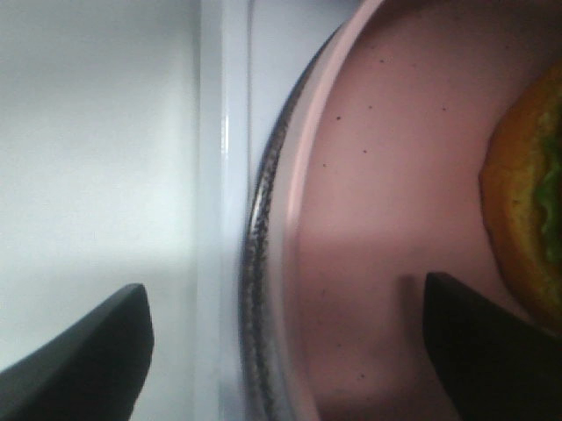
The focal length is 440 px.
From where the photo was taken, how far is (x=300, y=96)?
0.11 m

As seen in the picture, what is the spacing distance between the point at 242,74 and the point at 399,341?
9.6 cm

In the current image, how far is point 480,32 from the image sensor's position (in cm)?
15.1

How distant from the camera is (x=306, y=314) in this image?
12.5cm

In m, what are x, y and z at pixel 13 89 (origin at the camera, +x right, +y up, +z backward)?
(-0.090, 0.036, -0.150)

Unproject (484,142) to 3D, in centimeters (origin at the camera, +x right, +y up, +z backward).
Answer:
(7.2, 1.8, -15.7)

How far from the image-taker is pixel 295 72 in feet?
0.46

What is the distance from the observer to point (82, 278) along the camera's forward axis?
15.5 centimetres

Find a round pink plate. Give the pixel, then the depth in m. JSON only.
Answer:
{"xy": [385, 176], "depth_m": 0.140}

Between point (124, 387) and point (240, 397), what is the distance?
0.03 meters

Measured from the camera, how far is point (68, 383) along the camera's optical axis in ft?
0.27

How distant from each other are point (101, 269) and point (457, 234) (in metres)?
0.13

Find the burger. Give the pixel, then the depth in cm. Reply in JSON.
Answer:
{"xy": [527, 211], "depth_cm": 13.7}

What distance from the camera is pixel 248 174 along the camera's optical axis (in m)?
0.13

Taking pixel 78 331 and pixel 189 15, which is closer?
pixel 78 331

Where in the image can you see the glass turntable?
(263,227)

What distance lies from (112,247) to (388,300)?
0.321ft

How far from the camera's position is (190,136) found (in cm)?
17.3

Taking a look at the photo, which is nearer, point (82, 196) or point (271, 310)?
point (271, 310)

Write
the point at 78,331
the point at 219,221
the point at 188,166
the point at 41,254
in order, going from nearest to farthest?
the point at 78,331, the point at 219,221, the point at 41,254, the point at 188,166
